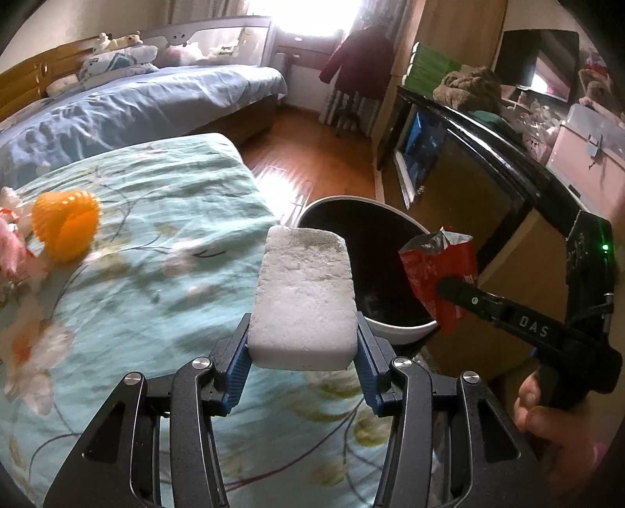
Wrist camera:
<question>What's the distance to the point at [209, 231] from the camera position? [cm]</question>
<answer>19.5 centimeters.</answer>
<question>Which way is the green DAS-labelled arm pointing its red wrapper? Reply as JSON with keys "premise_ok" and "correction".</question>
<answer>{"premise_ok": false, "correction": "the arm labelled DAS is black, not green"}</answer>
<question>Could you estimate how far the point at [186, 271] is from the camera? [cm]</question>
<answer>16.5 centimeters.</answer>
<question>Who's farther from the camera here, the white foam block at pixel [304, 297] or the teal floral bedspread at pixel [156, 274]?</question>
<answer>The teal floral bedspread.</answer>
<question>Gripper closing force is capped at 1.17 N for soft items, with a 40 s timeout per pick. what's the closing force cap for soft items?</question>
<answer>The closing force cap is 1.17 N.</answer>
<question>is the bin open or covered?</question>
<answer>open, no lid</answer>
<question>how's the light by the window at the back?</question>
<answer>blown out, very bright</answer>
